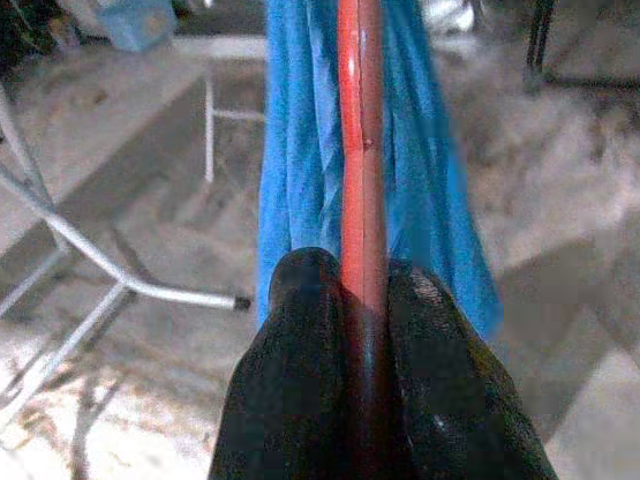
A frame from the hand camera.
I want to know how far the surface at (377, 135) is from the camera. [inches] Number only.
3.8
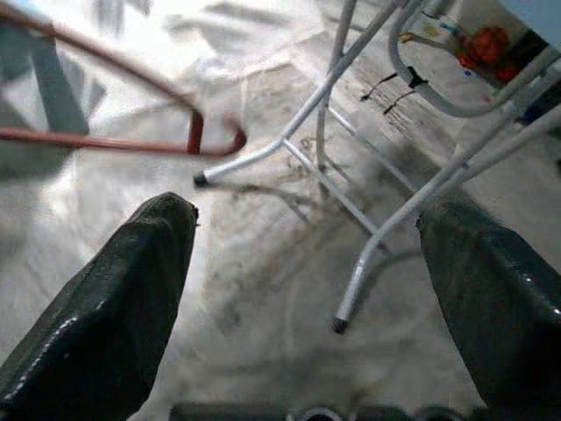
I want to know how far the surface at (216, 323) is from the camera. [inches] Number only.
29.9
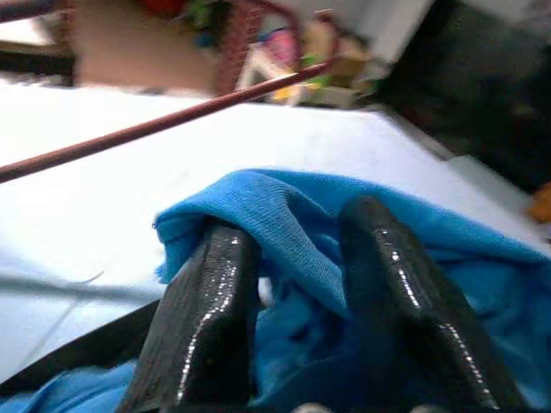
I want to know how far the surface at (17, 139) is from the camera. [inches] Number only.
11.0
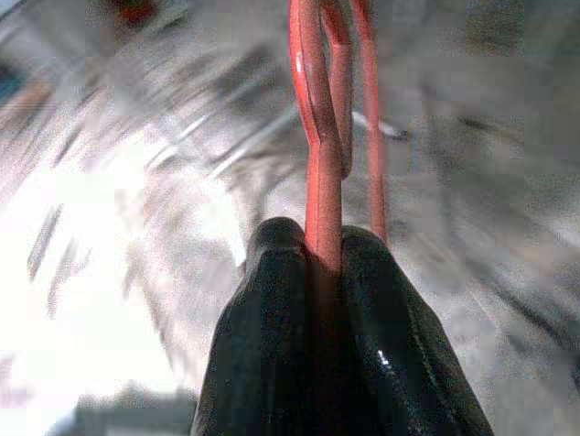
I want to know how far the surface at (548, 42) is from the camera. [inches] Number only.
36.4
